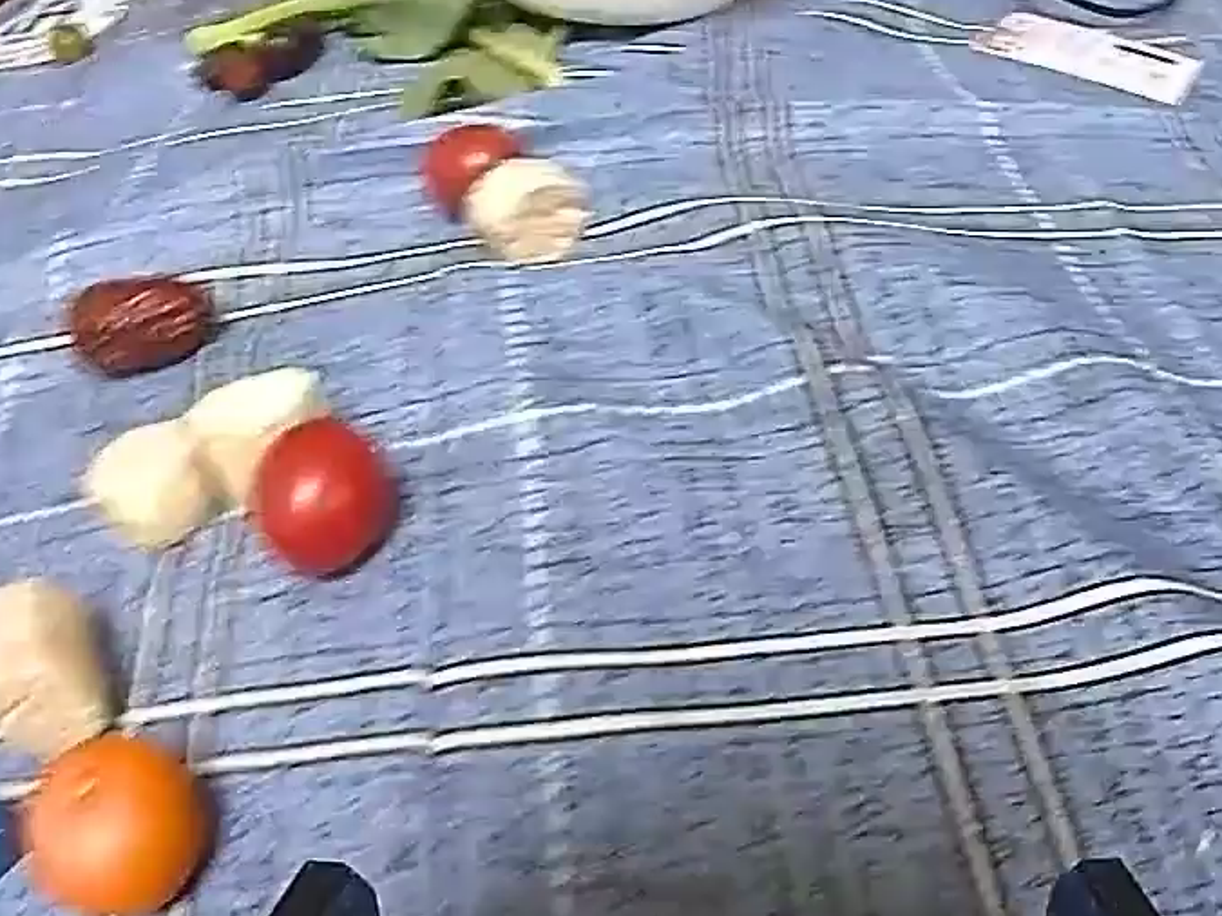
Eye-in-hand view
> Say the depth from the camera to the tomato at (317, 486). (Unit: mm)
213
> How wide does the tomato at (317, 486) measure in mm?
29
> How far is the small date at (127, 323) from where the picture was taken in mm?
266
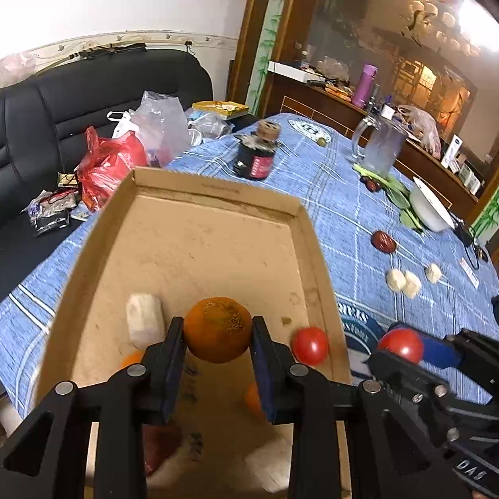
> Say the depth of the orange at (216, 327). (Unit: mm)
101
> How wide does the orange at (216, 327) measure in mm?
30
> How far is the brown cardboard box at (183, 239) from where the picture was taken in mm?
244
